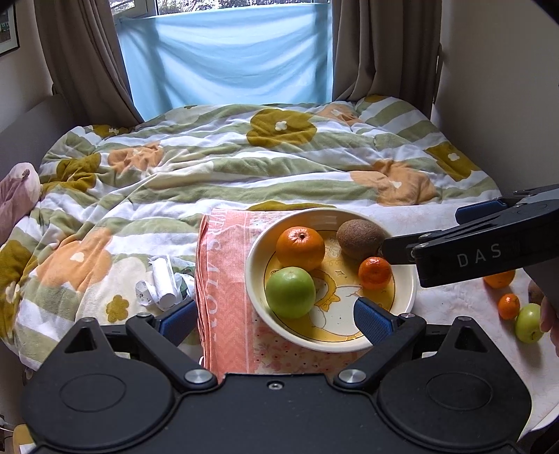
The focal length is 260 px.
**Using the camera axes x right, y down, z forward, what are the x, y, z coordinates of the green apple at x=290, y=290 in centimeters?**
(1.4, 4.7, 25.0)

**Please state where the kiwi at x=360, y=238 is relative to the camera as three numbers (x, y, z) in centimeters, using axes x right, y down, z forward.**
(10.0, -0.4, 29.9)

